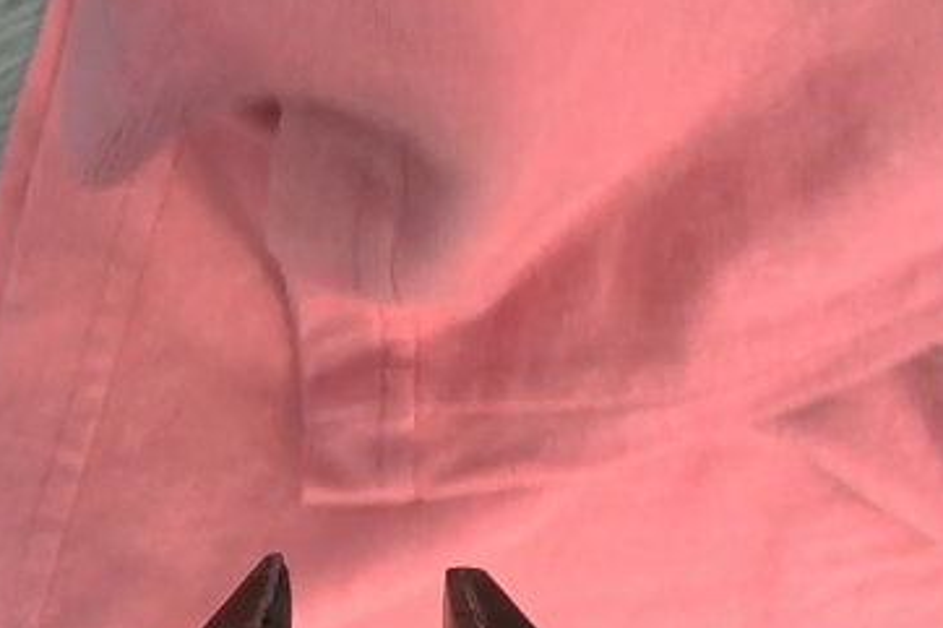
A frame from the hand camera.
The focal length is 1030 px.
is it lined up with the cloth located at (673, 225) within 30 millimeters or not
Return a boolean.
false
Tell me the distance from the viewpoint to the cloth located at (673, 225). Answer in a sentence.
The camera sees the cloth located at (673, 225) at a depth of 163 millimeters.
